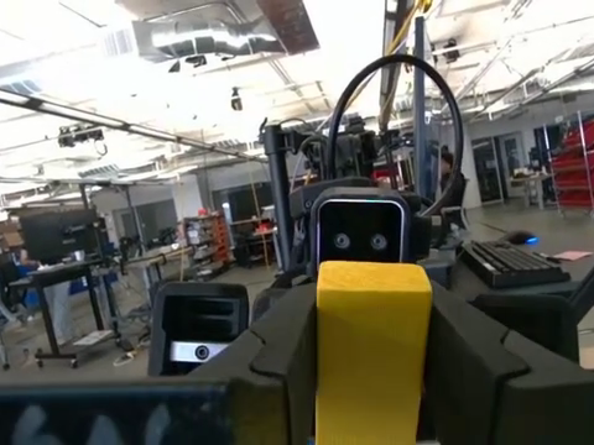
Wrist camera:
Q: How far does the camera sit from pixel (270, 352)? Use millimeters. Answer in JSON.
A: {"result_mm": 66}
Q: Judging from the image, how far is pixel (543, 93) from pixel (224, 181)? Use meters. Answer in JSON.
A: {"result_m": 4.299}
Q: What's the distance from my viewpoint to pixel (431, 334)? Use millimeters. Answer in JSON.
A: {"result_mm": 89}
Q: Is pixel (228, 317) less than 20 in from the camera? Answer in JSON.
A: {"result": true}
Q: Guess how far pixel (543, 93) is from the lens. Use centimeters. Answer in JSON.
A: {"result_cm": 478.2}
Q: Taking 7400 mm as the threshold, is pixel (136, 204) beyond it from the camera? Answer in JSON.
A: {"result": false}
